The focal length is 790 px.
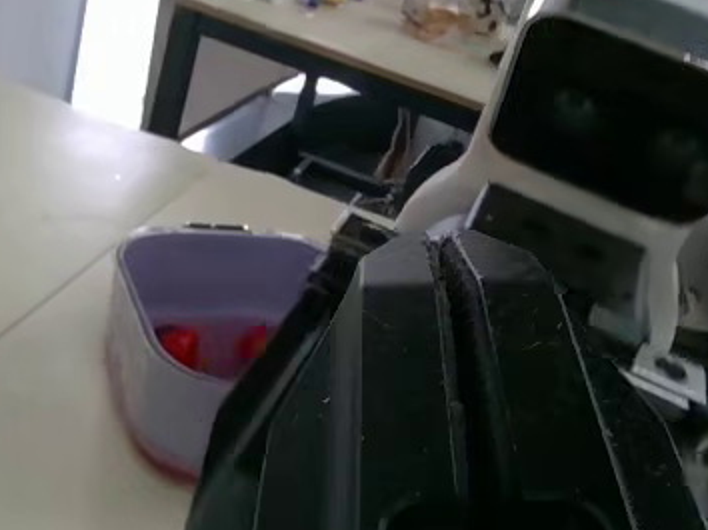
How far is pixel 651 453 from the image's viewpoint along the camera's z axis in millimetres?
63

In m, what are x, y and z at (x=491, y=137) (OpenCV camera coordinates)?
(0.024, -0.022, 0.137)

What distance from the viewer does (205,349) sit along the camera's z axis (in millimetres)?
483

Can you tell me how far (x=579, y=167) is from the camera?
134 millimetres

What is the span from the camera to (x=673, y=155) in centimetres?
12.2

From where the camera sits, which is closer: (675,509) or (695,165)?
(675,509)

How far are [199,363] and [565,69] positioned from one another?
382 mm

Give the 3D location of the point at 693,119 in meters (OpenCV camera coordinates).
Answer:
(0.050, -0.022, 0.114)

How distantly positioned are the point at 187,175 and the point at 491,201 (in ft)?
2.05

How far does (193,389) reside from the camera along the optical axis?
370mm

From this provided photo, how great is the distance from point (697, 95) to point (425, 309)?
6.4 centimetres

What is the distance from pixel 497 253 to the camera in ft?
0.28

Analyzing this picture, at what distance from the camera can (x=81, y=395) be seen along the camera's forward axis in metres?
0.44

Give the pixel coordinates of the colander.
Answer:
[201,269]

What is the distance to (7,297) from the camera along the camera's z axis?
493 millimetres

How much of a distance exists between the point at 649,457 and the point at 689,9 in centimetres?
7.3

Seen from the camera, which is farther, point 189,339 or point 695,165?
point 189,339

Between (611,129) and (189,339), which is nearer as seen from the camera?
(611,129)
